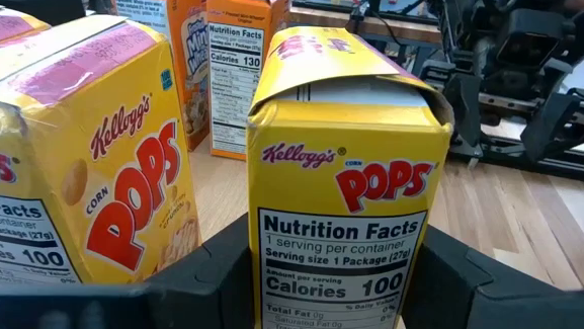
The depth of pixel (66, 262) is 91 mm.
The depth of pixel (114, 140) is 102 mm.
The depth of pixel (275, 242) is 72 mm.
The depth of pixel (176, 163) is 145 mm.
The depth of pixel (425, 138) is 61 mm.
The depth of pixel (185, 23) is 226 mm.
